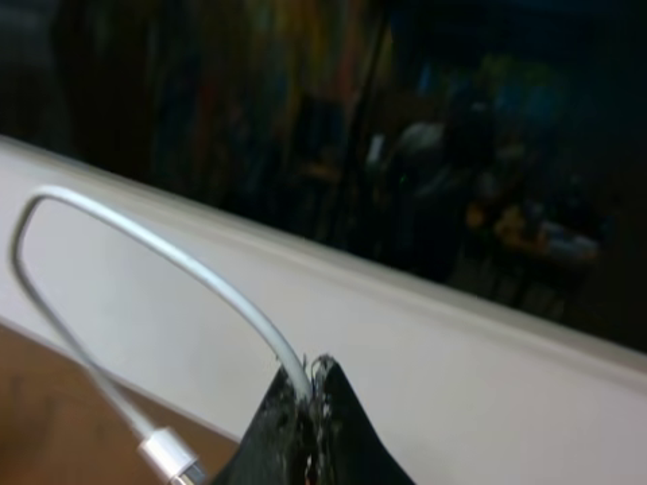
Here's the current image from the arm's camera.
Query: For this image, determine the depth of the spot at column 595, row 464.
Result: around 58.4 cm
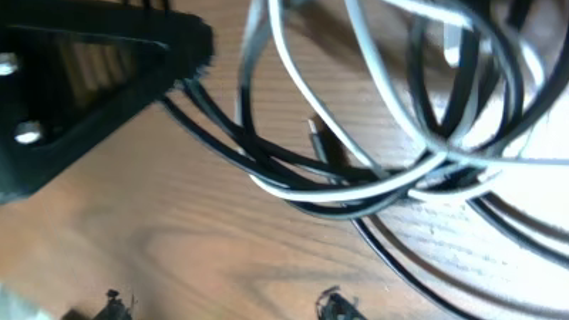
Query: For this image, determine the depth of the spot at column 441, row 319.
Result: around 22.4 cm
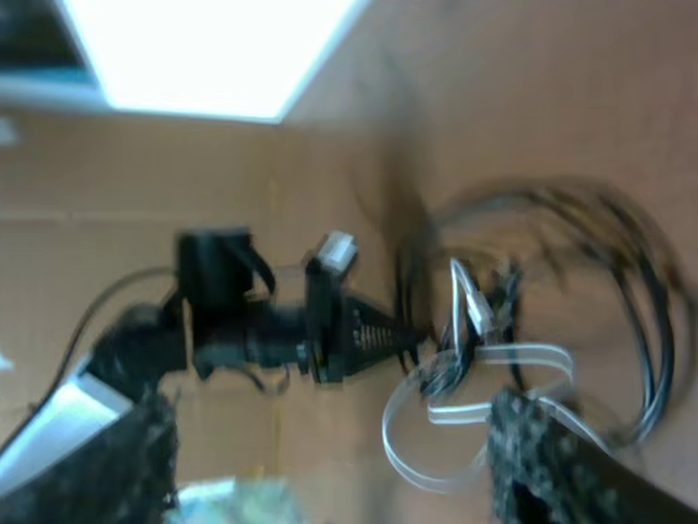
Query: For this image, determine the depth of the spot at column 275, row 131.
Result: around 105.6 cm
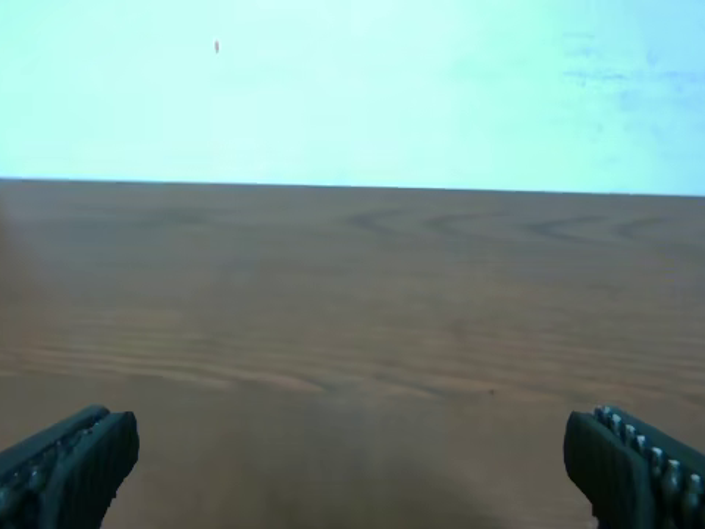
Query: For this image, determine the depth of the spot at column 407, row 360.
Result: around 35.1 cm
